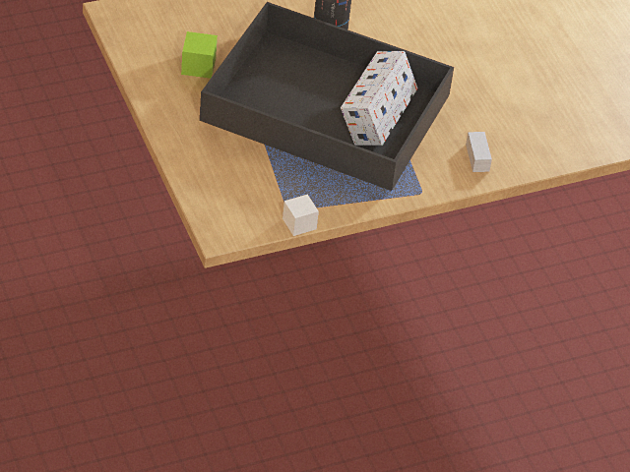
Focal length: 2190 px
Give me the direct distance from point (x=292, y=41) to the box located at (x=379, y=98). Give it in meters. Format: JSON
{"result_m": 0.32}
What depth would a depth sensor at the camera report for point (x=184, y=73) (meters)? Format: JSON
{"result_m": 4.27}
Less than 3 m from the camera: is that where point (x=328, y=9) is? Format: JSON
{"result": false}
the depth at the block located at (x=199, y=54) (meters)? Format: JSON
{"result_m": 4.23}
What is the Euclidean distance between the block located at (x=199, y=54) and the cube located at (x=300, y=214) (meters)? Format: JSON
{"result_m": 0.45}
For point (x=148, y=172) and the cube located at (x=300, y=214), which is farther from the camera? Format: JSON
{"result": "point (x=148, y=172)"}
What's the distance from my viewpoint to the box located at (x=379, y=98) (meters)? Format: JSON
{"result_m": 4.13}
Which one is more distant from the lens: point (x=386, y=70) or point (x=237, y=381)? Format: JSON
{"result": "point (x=237, y=381)"}
